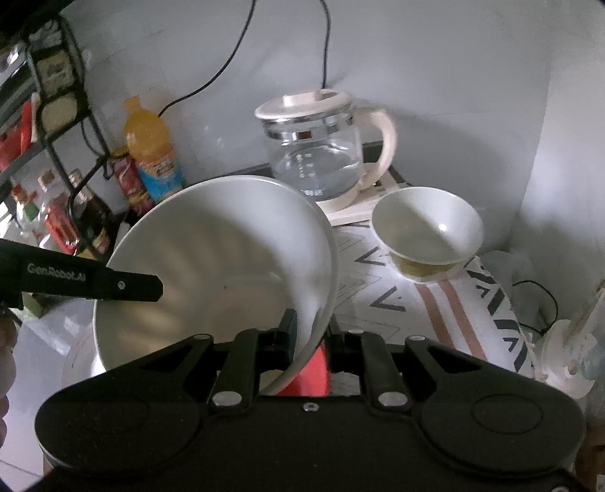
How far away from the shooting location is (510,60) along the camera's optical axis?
452 mm

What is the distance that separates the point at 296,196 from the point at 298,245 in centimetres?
3.0

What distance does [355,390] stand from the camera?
278 millimetres

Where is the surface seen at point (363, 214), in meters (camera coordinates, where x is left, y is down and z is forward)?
(-0.085, -0.058, 0.455)

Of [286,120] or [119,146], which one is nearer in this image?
[286,120]

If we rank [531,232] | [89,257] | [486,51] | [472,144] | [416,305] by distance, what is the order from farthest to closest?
[531,232] → [472,144] → [486,51] → [89,257] → [416,305]

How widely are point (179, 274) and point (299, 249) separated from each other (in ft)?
0.291

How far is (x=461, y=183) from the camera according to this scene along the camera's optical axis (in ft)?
2.334

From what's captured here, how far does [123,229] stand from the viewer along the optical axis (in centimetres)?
47.2

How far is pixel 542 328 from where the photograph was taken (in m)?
0.731

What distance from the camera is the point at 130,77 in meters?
0.379

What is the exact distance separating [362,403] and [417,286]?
32.9 centimetres

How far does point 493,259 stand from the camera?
0.885m

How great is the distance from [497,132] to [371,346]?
2.623 ft

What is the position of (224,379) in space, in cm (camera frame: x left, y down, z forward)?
(2.2, 3.2, 6.3)

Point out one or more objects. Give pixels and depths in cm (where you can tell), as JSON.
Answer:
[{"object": "wire rack", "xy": [45, 94]}, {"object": "small white bowl", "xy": [427, 231], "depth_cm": 41.4}]

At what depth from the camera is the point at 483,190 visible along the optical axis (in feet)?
2.442

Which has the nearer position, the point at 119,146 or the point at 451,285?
the point at 451,285
